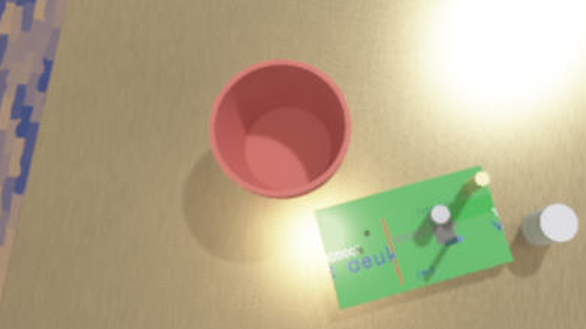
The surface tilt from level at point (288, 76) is 84°.
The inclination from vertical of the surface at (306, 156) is 90°.
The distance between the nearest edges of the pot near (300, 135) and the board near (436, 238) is 15 mm.
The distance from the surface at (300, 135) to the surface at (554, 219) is 216 mm.
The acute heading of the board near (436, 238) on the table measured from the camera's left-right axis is 14°.
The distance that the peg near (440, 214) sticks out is 26 mm.
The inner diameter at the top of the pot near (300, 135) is 97 mm.
